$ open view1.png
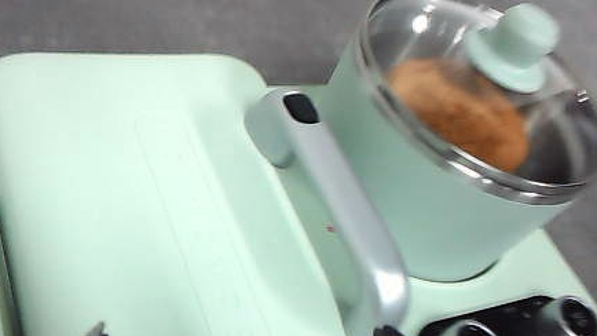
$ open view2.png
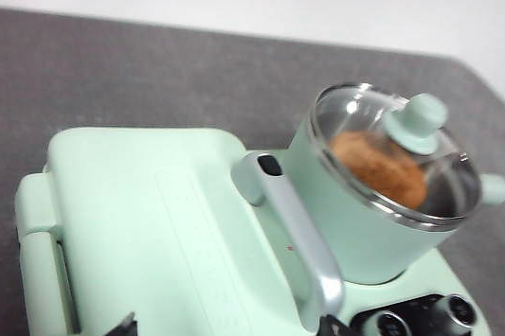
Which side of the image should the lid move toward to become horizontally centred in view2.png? left
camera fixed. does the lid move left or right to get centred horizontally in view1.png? left
